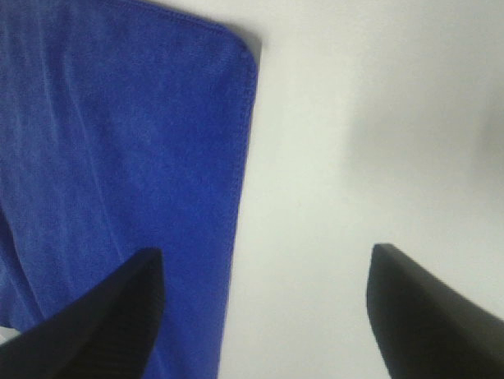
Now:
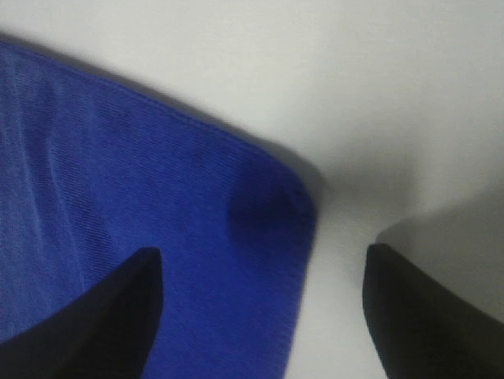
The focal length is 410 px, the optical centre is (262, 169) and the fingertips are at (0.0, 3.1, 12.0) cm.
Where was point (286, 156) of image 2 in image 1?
[237, 31]
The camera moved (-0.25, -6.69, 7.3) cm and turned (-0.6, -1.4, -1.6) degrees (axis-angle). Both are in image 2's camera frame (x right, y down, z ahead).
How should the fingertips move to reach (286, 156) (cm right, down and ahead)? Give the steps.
Match in image 1: (237, 31)
Lens distortion: small
Corrected for the turn = (237, 31) rotated by (0.6, 1.4, 1.6) degrees = (251, 26)
Parallax in y = 26 − 156 = -130 px
Pixels from centre = 26 − 169 = -143 px
Depth = (focal length × move down − pixels from centre × move ahead) ÷ parallax = (410 × (-6.69) − (-143) × 7.3) ÷ (-130) = (-2742.9 − (-1043.9)) ÷ (-130) = -1699 ÷ (-130) = 13.1 cm
Right of the camera = (x − centre x) × depth ÷ focal length = (286 − 262) × 13.1 ÷ 410 = 0.8 cm
Down from the camera = (y − centre y) × depth ÷ focal length = (156 − 169) × 13.1 ÷ 410 = -0.4 cm
Offset = (right, down, depth) − fingertips = (0.8, -0.4, 13.1) − (0.0, 3.1, 12.0) = (0.8, -3.5, 1.1) cm
Would the fingertips close on that exact spot? no
